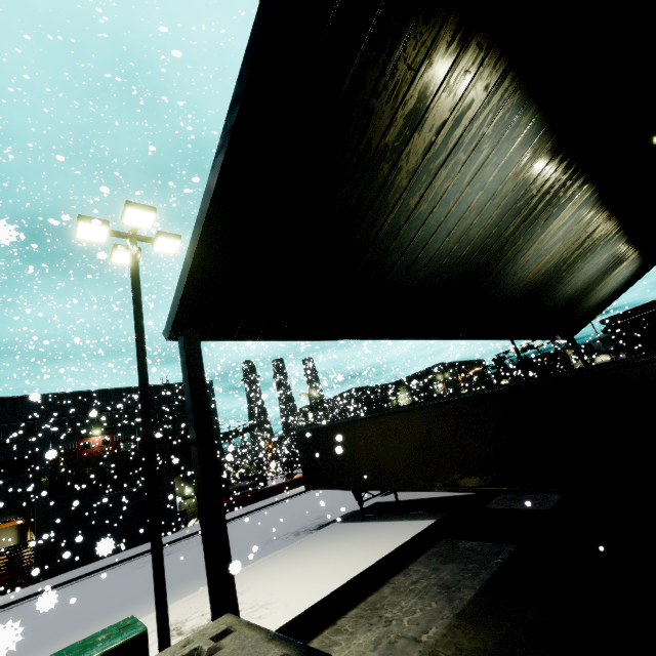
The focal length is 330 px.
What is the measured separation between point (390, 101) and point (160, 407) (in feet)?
134

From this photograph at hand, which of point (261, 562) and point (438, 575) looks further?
point (261, 562)

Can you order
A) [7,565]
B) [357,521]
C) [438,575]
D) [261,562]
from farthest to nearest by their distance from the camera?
[7,565] > [357,521] > [261,562] > [438,575]

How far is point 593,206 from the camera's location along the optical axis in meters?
9.26

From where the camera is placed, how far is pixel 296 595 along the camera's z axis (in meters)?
7.94

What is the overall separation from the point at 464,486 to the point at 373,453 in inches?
142

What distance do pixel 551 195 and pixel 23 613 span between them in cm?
2673

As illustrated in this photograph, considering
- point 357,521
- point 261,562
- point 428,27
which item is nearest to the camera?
point 428,27

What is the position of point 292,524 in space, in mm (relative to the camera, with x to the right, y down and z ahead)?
(-1941, 10772, 18000)

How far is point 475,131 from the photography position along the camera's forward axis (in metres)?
5.26

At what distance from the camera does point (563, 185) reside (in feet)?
25.2

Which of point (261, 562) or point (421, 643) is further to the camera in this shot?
point (261, 562)

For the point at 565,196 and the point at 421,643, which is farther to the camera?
the point at 565,196

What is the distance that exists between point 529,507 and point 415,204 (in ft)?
37.1

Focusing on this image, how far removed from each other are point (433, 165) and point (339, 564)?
10.1 m

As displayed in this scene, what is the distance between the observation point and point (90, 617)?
11.8 metres

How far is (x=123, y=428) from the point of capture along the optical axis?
113 ft

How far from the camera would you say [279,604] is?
770 centimetres

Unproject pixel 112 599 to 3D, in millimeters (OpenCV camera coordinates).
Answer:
(-8819, 11081, 13406)

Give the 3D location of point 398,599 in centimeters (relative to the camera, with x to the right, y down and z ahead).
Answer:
(163, 629, 761)

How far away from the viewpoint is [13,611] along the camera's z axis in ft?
53.7

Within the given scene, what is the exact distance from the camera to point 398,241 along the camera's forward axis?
6.20m

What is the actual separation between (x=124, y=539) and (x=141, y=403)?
2253 cm
